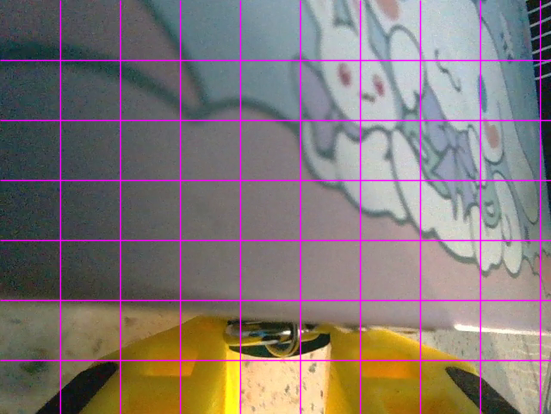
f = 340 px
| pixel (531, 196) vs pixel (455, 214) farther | pixel (531, 196) |
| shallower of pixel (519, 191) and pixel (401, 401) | pixel (401, 401) |
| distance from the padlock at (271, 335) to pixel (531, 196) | 7.8 centimetres |
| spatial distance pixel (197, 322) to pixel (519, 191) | 8.5 centimetres |
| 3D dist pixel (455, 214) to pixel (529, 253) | 4.8 centimetres |
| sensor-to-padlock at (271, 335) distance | 7.4 centimetres |
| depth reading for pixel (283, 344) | 7.9 centimetres |
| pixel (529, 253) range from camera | 8.0 centimetres |
